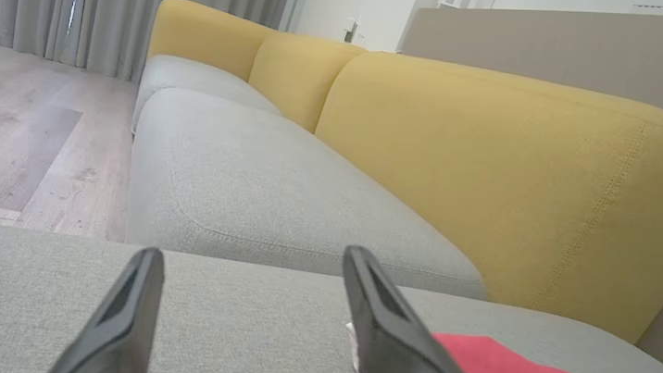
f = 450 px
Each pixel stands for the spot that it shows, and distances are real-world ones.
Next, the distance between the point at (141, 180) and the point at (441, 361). Around 860 millimeters.
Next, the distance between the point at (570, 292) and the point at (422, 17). Around 1386 millimeters.
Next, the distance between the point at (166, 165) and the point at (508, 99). Around 677 millimeters.
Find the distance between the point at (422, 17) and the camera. Around 1899 millimeters.
